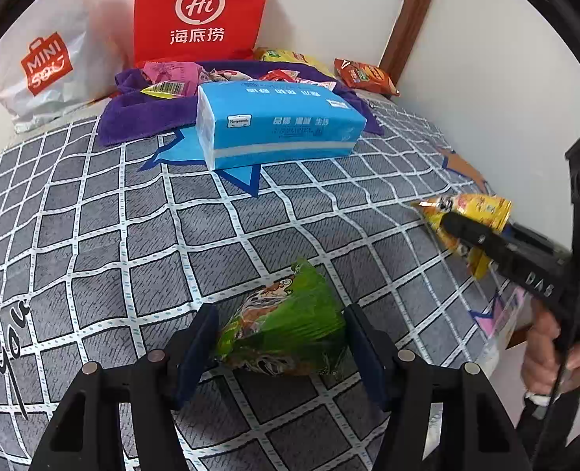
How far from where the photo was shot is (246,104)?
17.5 cm

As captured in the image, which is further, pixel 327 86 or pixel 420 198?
pixel 327 86

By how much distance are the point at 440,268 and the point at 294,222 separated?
141 mm

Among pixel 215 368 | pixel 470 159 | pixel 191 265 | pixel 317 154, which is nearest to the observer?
pixel 215 368

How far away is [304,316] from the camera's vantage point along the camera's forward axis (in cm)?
9.5

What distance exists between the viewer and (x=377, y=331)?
88mm

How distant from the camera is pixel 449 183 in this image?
0.967 feet

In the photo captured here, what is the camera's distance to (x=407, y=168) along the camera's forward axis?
287mm

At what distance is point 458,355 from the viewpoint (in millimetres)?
143

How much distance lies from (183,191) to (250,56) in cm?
36.0

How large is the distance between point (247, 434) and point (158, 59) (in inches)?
19.81

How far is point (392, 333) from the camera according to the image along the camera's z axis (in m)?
0.143

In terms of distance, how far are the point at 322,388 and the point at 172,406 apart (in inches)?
3.41

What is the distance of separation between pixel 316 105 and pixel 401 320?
0.646 ft

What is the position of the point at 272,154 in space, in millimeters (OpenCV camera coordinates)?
(-16, -74, 213)

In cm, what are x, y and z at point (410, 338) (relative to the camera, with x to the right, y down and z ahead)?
(8.5, 7.1, 14.4)

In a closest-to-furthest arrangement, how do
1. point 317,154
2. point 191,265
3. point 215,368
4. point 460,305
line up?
point 215,368, point 191,265, point 460,305, point 317,154

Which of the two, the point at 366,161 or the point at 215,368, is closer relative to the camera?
the point at 215,368

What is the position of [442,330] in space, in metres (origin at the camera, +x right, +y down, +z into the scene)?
(0.123, 0.073, 0.154)

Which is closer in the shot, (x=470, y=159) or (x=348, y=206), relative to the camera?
(x=348, y=206)

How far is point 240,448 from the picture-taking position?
8.3 cm

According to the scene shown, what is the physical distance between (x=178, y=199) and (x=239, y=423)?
15.5cm

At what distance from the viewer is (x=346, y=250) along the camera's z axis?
17.0 cm
